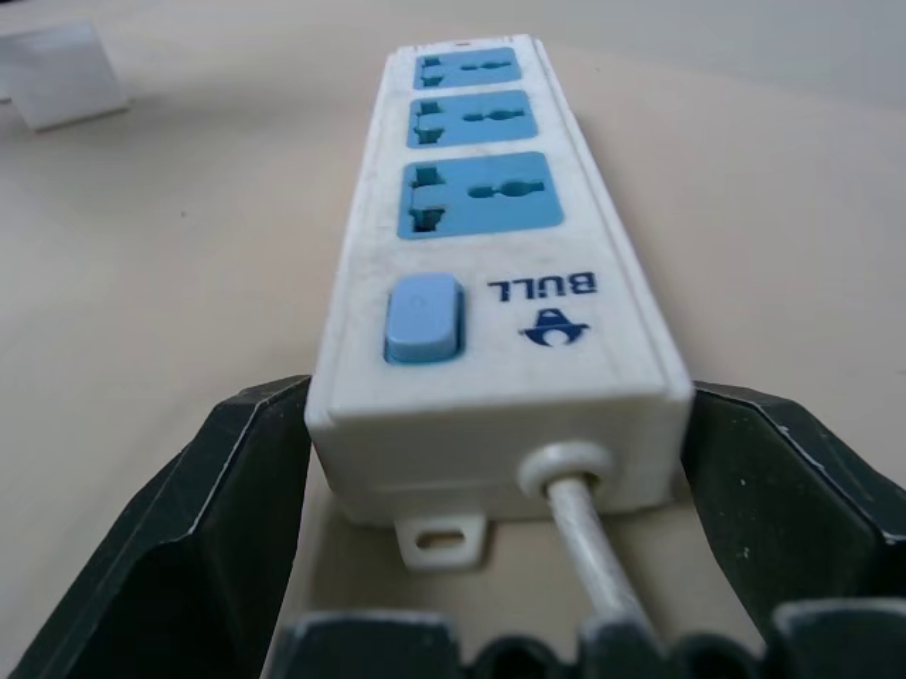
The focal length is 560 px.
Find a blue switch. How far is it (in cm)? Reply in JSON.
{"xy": [426, 300], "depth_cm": 8.8}
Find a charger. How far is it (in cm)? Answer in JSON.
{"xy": [501, 378], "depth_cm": 7.9}
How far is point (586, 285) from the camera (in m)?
0.091
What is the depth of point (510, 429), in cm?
8.0
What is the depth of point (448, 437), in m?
0.081
